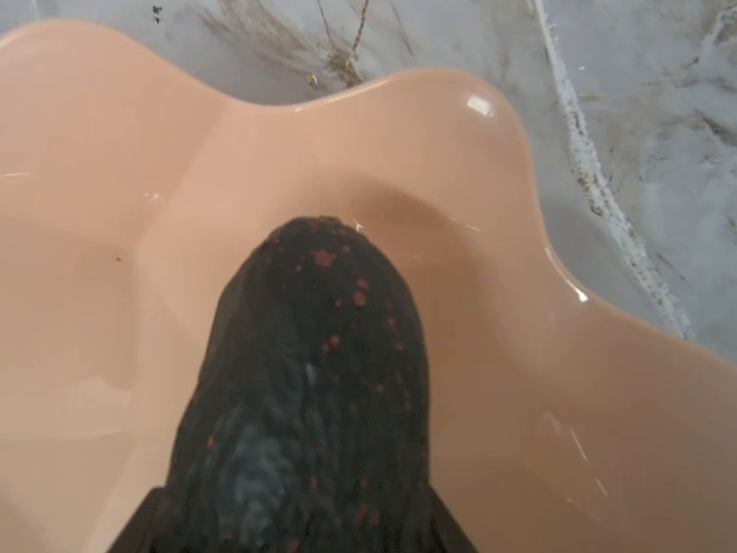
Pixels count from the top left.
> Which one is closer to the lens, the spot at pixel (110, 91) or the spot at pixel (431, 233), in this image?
The spot at pixel (110, 91).
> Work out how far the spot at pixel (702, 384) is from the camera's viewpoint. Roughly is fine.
5 inches.
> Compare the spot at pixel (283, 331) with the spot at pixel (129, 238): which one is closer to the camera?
The spot at pixel (283, 331).
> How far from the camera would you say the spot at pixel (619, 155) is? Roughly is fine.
8 inches.
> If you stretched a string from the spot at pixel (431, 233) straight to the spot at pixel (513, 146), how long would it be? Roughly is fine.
1 inch.
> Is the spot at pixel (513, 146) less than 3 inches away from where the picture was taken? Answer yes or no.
No.
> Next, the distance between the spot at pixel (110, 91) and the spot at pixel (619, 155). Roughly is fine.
8 inches.
